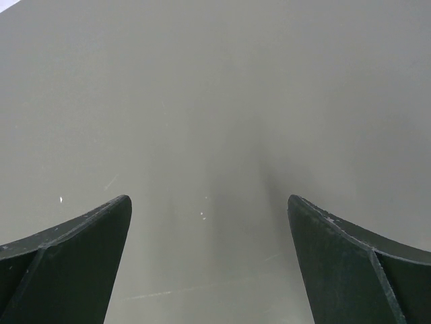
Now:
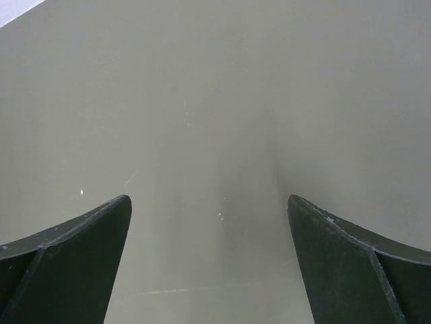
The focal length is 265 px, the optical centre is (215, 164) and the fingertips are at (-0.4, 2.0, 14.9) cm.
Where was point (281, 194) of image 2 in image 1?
[268, 192]
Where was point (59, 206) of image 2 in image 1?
[37, 215]
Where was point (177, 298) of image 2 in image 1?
[169, 300]
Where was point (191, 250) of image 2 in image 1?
[180, 252]
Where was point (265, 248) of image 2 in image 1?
[253, 245]
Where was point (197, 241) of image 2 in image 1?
[186, 243]
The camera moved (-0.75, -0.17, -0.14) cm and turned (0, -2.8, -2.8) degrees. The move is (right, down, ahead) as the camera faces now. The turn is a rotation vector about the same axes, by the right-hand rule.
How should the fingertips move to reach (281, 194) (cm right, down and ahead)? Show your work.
Same point in image 1: (268, 192)
Lens distortion: small
Without the rotation = (268, 192) rotated by (0, 2.8, 2.8) degrees = (280, 195)
Shift in x = 280 − 281 = -1 px, too small to triangulate
Estimated depth ≈ 22.5 cm
Right of the camera = (x − centre x) × depth / focal length = (281 − 215) × 22.5 / 265 = 5.6 cm
Down from the camera = (y − centre y) × depth / focal length = (194 − 164) × 22.5 / 265 = 2.5 cm
From the fingertips = (right, down, depth) − fingertips = (5.6, 2.5, 22.5) − (-0.4, 2.0, 14.9) = (6.0, 0.5, 7.6) cm
Between the fingers? no
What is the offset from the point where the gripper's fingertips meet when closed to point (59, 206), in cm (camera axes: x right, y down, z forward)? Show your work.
Same point in image 1: (37, 215)
Lens distortion: small
Without the rotation = (37, 215) rotated by (0, 2.8, 2.8) degrees = (53, 205)
Shift in x = 53 − 59 = -6 px, too small to triangulate
Estimated depth ≈ 32.1 cm
Right of the camera ≈ -19.1 cm
Down from the camera ≈ 5.2 cm
From the fingertips = (right, down, depth) − fingertips = (-19.1, 5.2, 32.1) − (-0.4, 2.0, 14.9) = (-18.7, 3.2, 17.2) cm
Between the fingers? no
